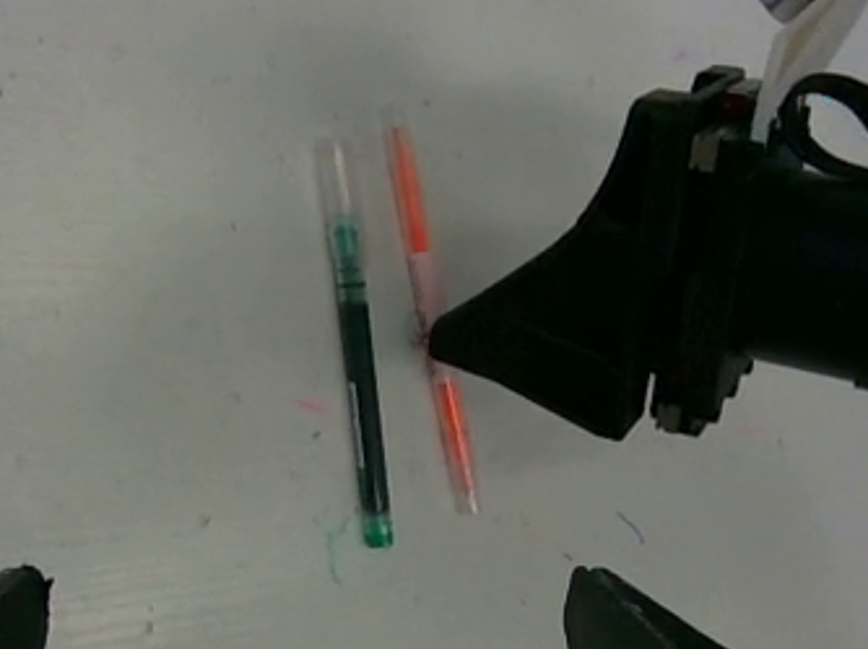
tcp to the small whitish pen cap along the approach axis, how far
22.0 centimetres more.
Please estimate how far the orange pen lies ahead of the gripper tips along its pointing axis.
Looks like 23.4 centimetres.
gripper has to go left to reach the orange pen? (yes/no)
no
